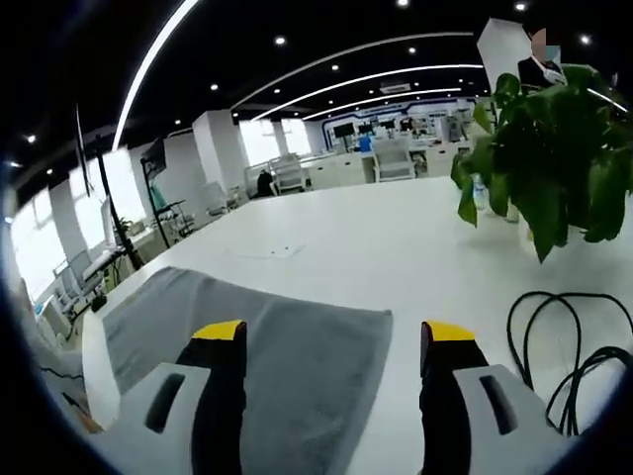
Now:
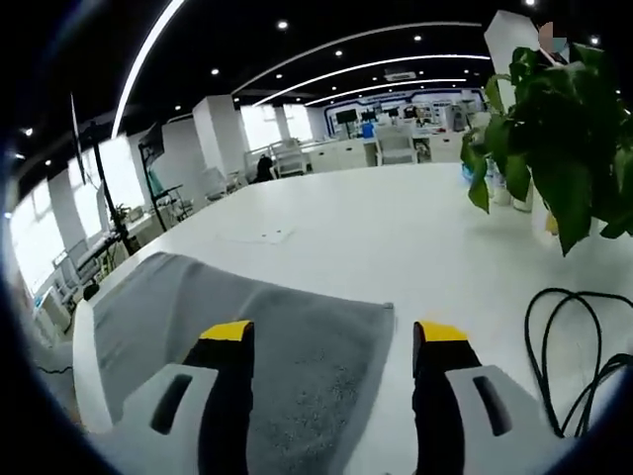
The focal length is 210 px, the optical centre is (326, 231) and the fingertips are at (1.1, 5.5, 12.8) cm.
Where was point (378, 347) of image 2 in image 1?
[378, 350]
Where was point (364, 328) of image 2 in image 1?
[366, 332]
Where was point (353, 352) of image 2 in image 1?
[356, 355]
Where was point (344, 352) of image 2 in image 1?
[349, 355]
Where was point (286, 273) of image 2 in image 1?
[295, 287]
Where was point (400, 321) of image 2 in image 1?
[397, 326]
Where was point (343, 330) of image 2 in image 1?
[348, 335]
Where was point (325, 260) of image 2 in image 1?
[330, 274]
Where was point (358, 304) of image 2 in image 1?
[361, 312]
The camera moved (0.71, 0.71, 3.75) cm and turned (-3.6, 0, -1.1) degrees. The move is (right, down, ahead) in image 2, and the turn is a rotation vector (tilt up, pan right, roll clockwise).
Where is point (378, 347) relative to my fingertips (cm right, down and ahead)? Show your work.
Match in image 1: (378, 350)
Lens distortion: too large to triangulate
Depth by eye ~ 16.5 cm
Right of the camera ~ 4.7 cm
Down from the camera ~ 10.6 cm
Offset = (right, down, depth) - fingertips = (4.7, 10.6, 16.5) - (1.1, 5.5, 12.8) = (3.6, 5.1, 3.7) cm
Between the fingers? no
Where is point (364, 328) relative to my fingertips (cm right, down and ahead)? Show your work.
Match in image 1: (366, 332)
Lens distortion: too large to triangulate
Depth by eye ~ 19.0 cm
Right of the camera ~ 3.7 cm
Down from the camera ~ 9.6 cm
Offset = (right, down, depth) - fingertips = (3.7, 9.6, 19.0) - (1.1, 5.5, 12.8) = (2.6, 4.1, 6.2) cm
Between the fingers? no
